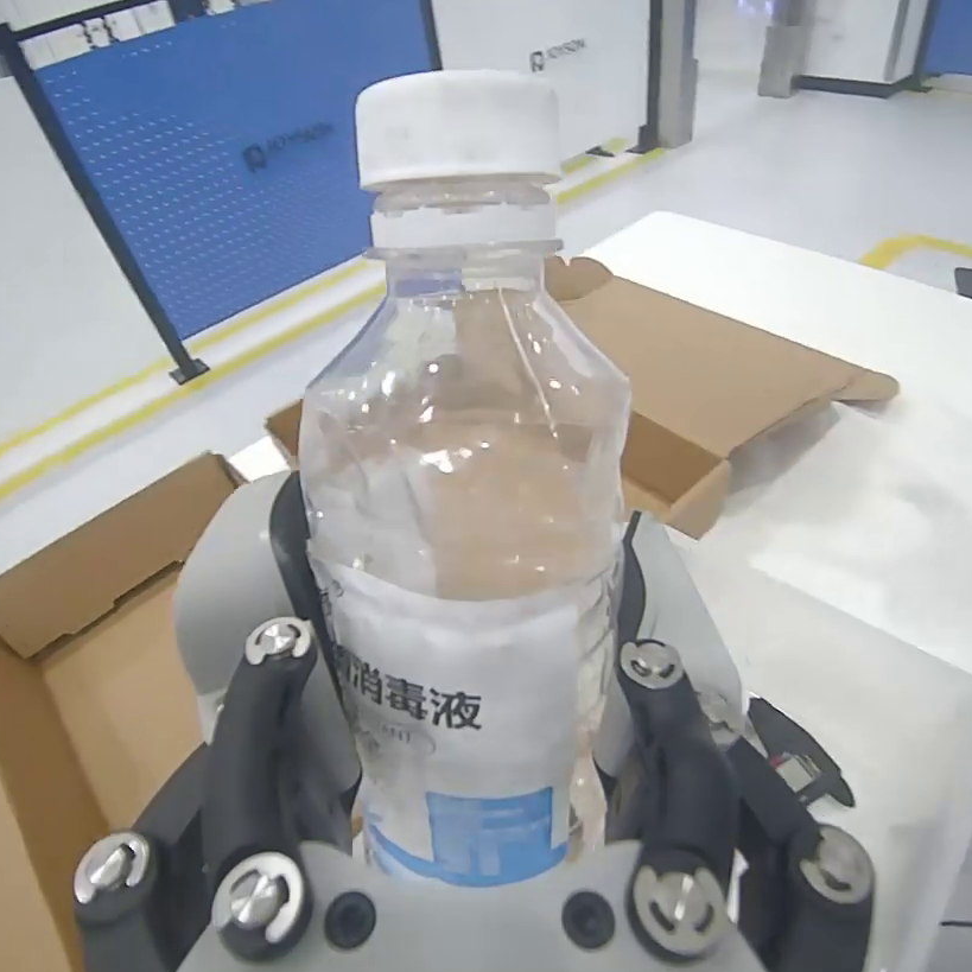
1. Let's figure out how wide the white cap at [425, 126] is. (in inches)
0.6 in
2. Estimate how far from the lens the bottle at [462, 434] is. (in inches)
3.6 in
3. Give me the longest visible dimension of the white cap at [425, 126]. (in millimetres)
33 mm
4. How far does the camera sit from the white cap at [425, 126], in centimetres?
8.5 cm
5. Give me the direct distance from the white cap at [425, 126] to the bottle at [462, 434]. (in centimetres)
4.7 cm
